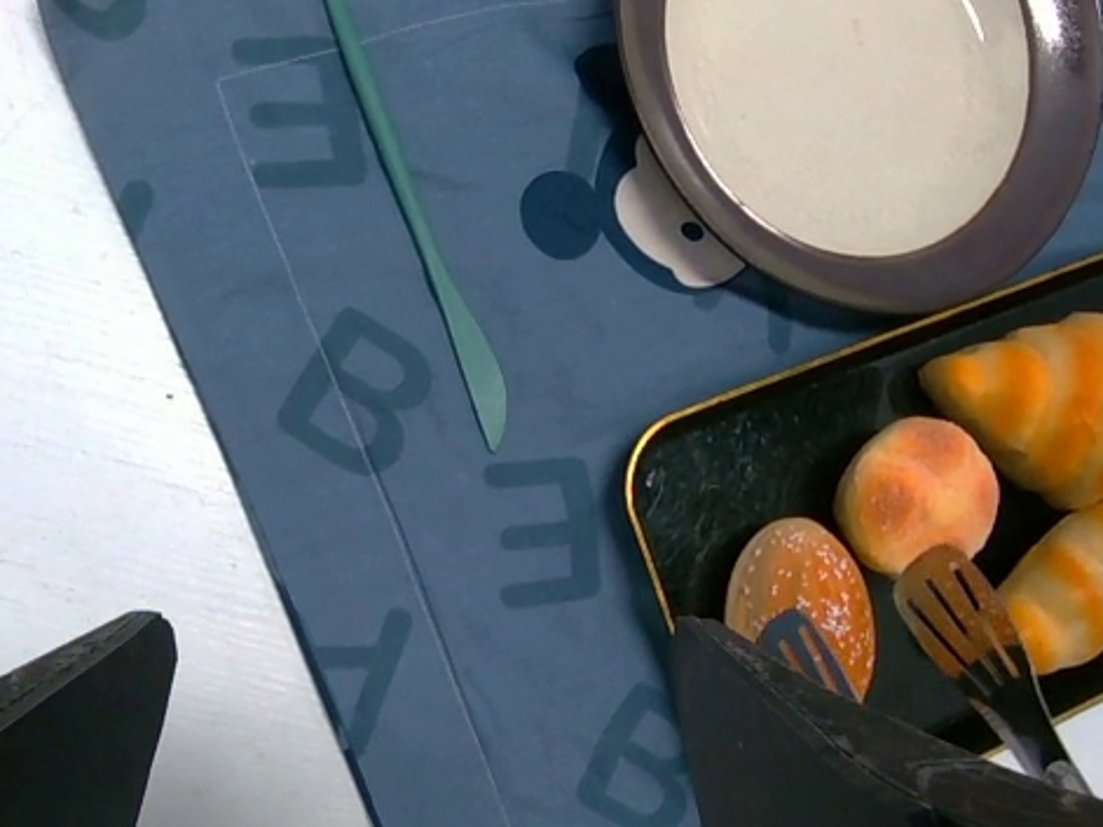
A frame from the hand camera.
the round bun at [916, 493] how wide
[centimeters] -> Approximately 6 centimeters
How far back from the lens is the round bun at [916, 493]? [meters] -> Approximately 0.36 meters
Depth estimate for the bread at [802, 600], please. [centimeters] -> Approximately 34 centimeters
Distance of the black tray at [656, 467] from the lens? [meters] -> Approximately 0.37 meters
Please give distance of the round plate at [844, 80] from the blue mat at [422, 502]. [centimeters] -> Approximately 25 centimeters
